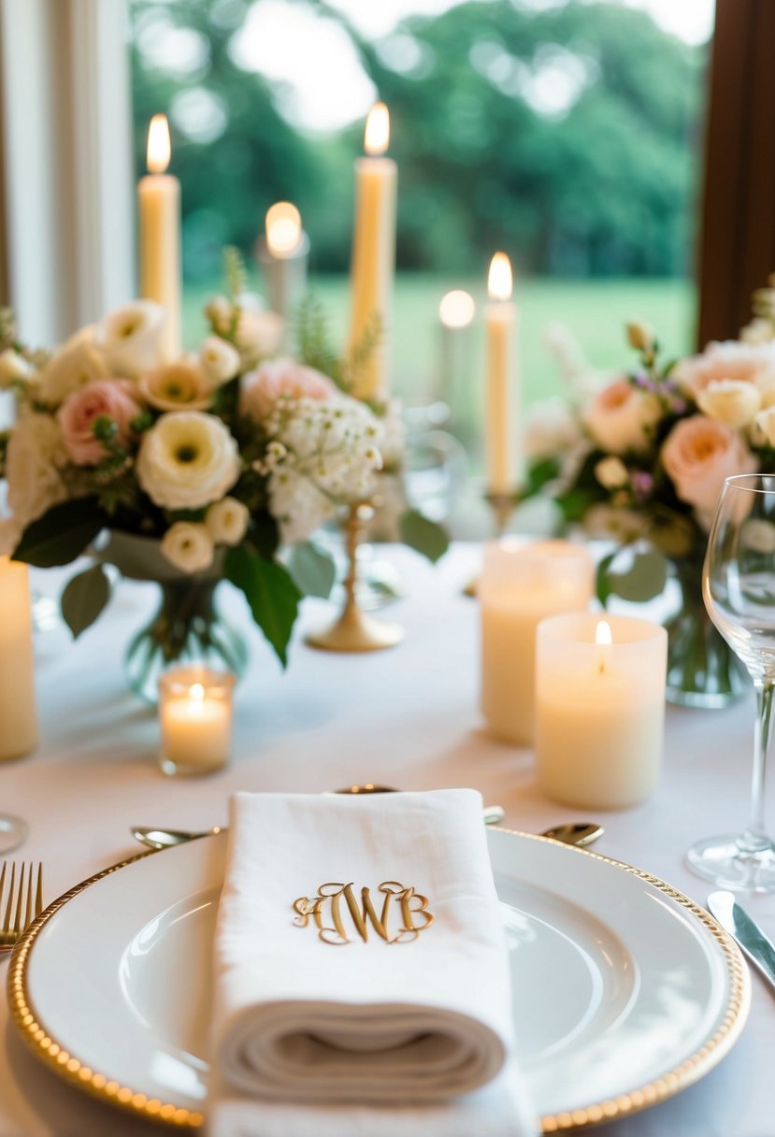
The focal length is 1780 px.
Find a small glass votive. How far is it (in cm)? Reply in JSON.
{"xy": [518, 619], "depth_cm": 101.0}
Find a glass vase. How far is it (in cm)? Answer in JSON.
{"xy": [700, 652], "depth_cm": 108.6}
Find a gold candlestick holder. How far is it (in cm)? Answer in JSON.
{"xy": [351, 613], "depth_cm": 118.9}
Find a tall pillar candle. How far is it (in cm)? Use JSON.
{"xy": [373, 252], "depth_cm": 122.0}
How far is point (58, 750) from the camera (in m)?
1.004
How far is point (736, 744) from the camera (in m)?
1.019
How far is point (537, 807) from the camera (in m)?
0.933
